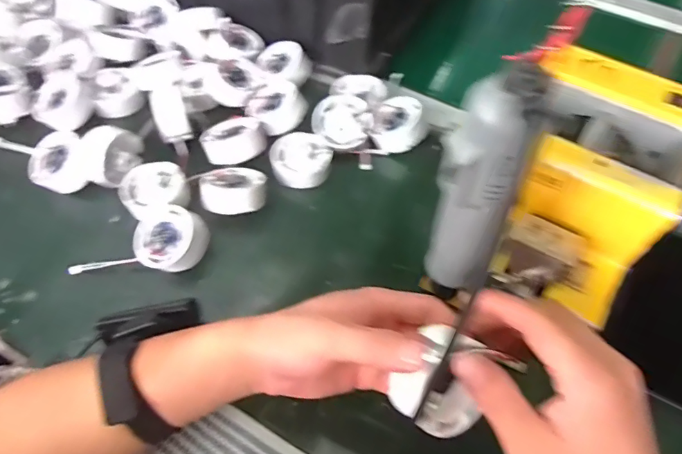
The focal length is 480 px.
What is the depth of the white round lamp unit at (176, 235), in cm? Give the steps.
Edge pixels: (132, 239), (209, 238)
Real size ≈ 6.8 cm
Size in pixels = √((209 - 132)² + (239 - 238)²) = 77 px
Depth = focal length · real size / size in pixels = 480 · 6.8 / 77 = 42.4 cm
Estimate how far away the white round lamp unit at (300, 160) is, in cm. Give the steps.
Edge pixels: (268, 157), (333, 157)
Real size ≈ 6.5 cm
Size in pixels = 333 - 268 = 65 px
Depth = focal length · real size / size in pixels = 480 · 6.5 / 65 = 48.0 cm
